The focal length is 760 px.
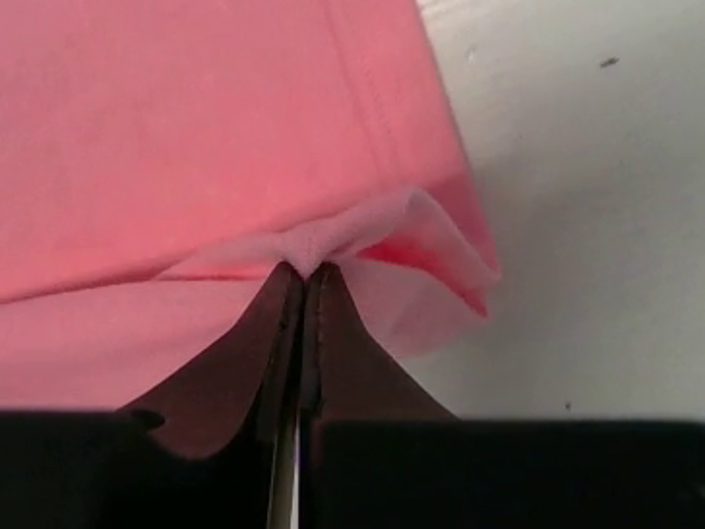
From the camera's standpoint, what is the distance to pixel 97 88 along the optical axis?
8.32 inches

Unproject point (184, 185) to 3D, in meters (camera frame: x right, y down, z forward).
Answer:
(-0.048, -0.023, 0.217)

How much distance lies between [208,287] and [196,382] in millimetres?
138

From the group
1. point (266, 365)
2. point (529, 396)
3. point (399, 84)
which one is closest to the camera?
point (266, 365)

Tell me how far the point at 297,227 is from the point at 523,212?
62 millimetres

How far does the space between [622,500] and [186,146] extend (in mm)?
195

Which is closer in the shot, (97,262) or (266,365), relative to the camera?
(266,365)

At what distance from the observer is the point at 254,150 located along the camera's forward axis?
0.694ft

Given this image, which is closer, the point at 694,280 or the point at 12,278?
the point at 694,280

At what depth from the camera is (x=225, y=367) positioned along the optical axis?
9.4 cm

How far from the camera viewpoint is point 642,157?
0.200m

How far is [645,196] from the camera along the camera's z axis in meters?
0.203

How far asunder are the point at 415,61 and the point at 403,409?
13.7 cm

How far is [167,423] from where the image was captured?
7.5 cm

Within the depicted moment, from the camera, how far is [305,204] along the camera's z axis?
21.5cm

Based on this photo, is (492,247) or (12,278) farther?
(12,278)

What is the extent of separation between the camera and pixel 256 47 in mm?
203

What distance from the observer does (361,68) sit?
0.660 feet

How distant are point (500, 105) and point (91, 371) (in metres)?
0.147

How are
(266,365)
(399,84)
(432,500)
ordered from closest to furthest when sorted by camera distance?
1. (432,500)
2. (266,365)
3. (399,84)

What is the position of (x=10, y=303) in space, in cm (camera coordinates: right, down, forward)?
(-10.6, 1.2, 23.5)

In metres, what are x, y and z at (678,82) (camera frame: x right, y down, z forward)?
(0.084, -0.047, 0.193)

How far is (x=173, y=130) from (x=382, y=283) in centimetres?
7.4
